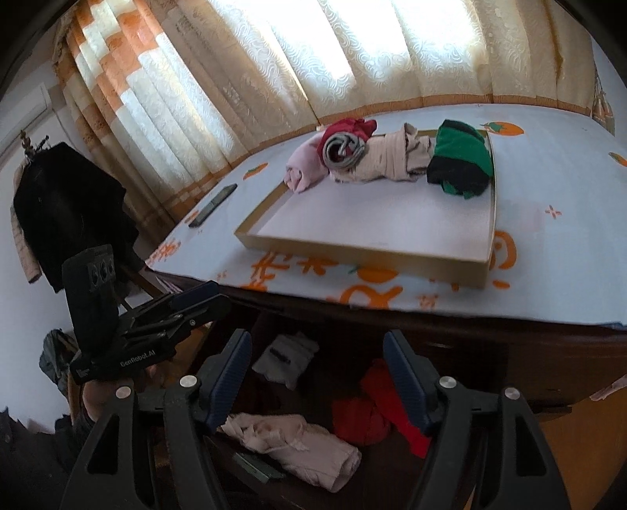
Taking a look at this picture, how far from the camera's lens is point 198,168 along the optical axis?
89.7cm

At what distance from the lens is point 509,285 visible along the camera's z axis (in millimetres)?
133

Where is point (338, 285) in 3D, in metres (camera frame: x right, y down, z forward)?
(0.019, 0.013, 0.211)

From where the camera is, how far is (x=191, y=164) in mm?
884

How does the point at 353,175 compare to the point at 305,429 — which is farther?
the point at 353,175

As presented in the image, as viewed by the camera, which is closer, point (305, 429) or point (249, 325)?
point (305, 429)

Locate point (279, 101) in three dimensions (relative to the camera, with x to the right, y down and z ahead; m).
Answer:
(-0.113, -0.509, 0.591)

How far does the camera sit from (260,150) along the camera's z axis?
80.5cm

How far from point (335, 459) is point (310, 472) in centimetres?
3.2

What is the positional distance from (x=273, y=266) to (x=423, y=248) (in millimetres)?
162

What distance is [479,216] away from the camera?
0.607ft

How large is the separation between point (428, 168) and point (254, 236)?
0.22 meters

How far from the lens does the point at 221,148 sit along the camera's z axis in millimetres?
818

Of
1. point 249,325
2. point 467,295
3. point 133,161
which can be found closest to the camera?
point 467,295

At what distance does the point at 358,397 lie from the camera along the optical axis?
0.854 feet

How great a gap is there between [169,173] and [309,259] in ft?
3.95

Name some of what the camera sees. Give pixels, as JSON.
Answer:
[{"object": "black coat", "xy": [66, 212]}]

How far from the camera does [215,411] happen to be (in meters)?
0.06
